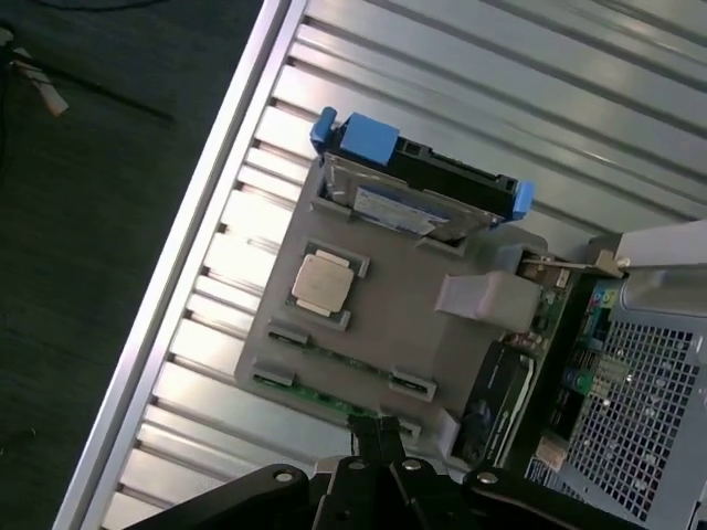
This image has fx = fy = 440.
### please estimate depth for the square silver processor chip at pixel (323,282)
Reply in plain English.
35.7 centimetres, roughly.

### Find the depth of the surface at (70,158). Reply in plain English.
122.9 centimetres from the camera.

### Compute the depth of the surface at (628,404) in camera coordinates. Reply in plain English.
Looks like 28.5 centimetres.

